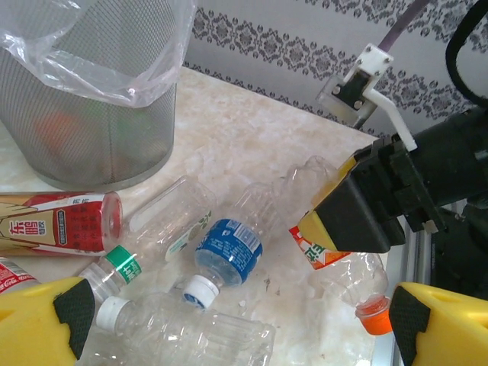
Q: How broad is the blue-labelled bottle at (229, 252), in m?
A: 0.062 meters
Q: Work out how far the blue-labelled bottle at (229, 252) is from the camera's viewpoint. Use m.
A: 0.303 meters
